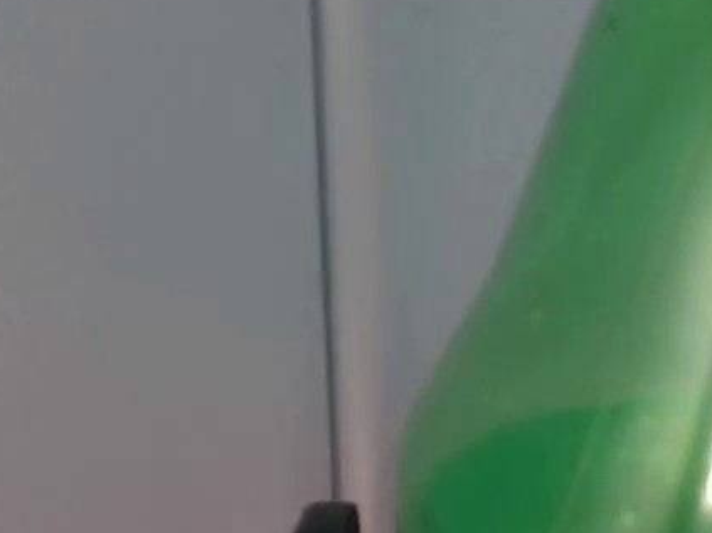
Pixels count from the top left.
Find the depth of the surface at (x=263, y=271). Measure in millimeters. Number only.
247
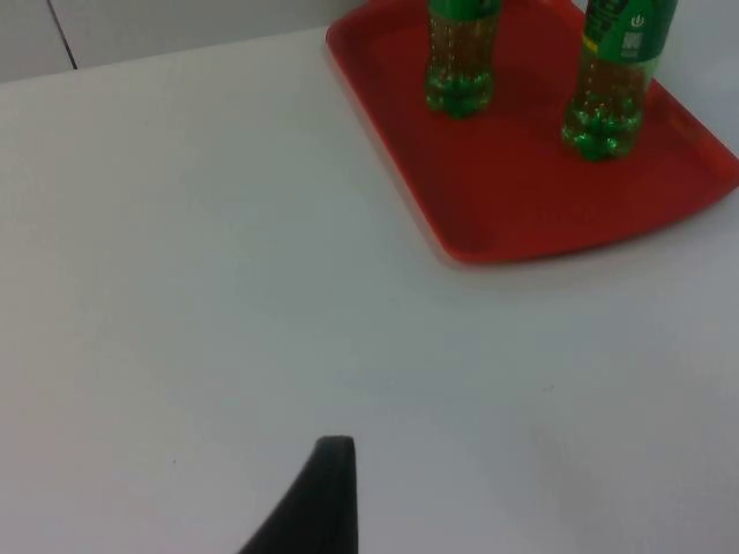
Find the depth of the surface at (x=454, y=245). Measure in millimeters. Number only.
520
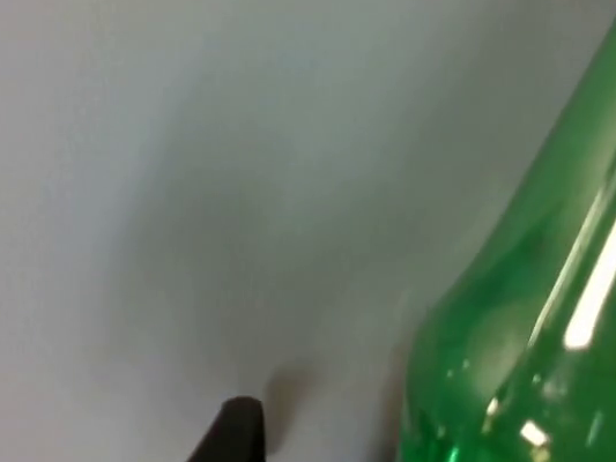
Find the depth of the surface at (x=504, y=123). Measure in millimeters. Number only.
108
